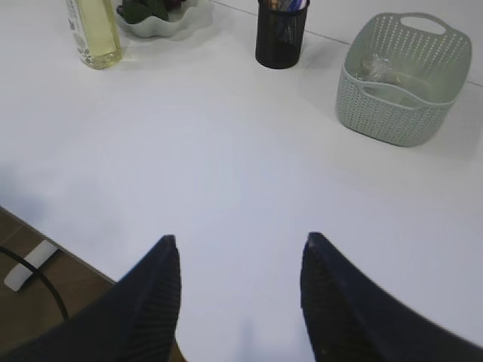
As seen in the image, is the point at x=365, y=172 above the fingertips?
Yes.
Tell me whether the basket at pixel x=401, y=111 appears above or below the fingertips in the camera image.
Above.
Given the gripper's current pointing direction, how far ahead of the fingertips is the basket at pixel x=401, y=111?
13.8 in.
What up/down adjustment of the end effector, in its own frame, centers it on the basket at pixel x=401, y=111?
2.3 in down.
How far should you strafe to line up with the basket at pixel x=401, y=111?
8.3 in to the right.
